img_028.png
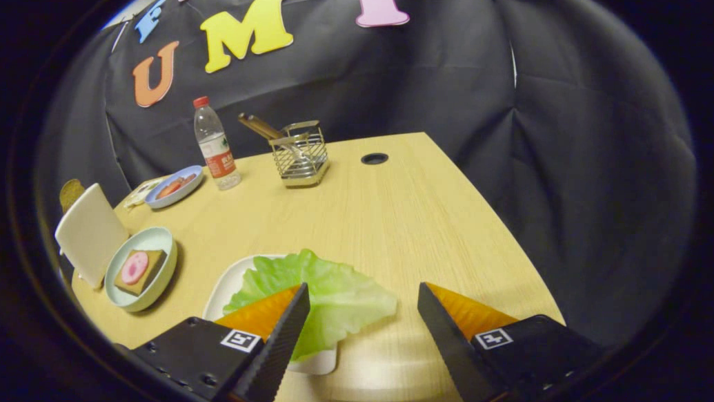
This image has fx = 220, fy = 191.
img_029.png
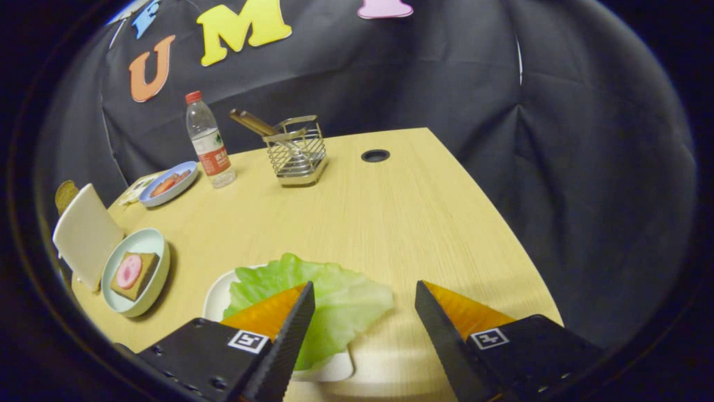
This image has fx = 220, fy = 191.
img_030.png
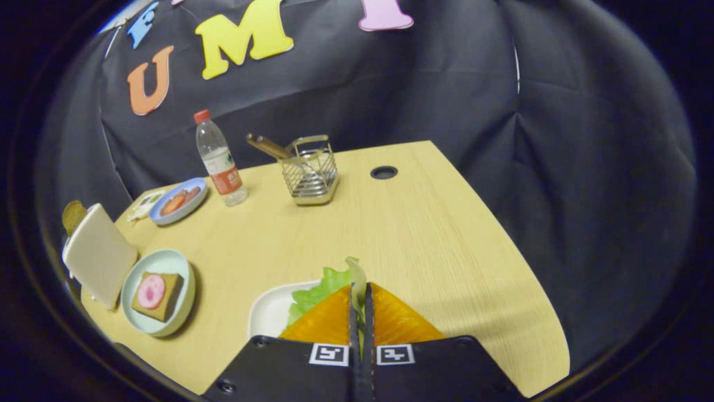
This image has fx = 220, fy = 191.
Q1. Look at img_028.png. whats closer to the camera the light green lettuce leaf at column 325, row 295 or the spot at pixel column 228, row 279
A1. The light green lettuce leaf at column 325, row 295.

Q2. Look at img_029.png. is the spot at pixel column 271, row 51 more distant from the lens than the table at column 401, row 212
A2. Yes.

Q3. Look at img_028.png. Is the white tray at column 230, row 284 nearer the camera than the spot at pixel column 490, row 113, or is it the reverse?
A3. The white tray at column 230, row 284.

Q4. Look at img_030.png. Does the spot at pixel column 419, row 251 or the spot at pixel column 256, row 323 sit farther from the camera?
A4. The spot at pixel column 419, row 251.

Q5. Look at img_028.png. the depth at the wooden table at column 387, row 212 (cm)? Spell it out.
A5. Thirty-one centimetres.

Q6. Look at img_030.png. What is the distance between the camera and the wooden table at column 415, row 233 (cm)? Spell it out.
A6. Thirty-one centimetres.

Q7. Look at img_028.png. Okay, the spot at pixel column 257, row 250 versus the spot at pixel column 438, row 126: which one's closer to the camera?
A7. The spot at pixel column 257, row 250.

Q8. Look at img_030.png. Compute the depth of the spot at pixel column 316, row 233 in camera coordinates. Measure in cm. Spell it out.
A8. Thirty-four centimetres.

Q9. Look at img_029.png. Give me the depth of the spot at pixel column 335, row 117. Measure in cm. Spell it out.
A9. Sixty-six centimetres.

